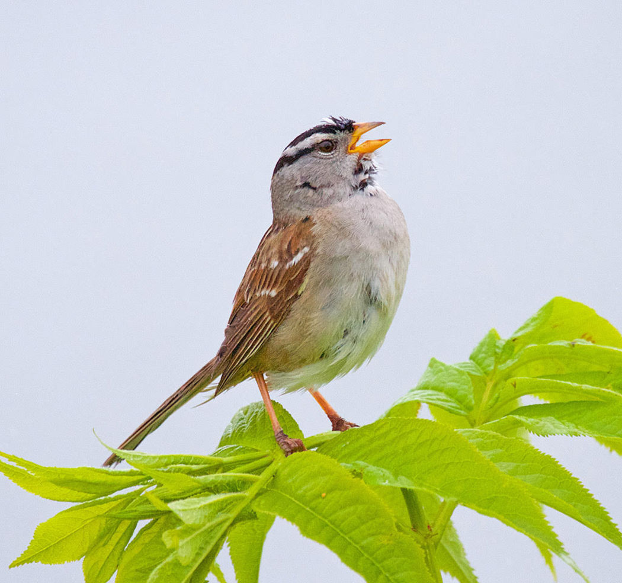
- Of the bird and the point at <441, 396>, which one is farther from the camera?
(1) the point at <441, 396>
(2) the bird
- 2
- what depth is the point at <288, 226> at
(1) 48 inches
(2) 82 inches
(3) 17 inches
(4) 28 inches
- 3
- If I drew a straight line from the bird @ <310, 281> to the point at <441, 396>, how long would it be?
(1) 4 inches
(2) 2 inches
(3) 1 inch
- 1
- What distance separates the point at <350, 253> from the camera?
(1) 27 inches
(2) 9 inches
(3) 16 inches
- 3
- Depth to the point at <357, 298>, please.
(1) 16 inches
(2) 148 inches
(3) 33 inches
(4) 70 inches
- 1
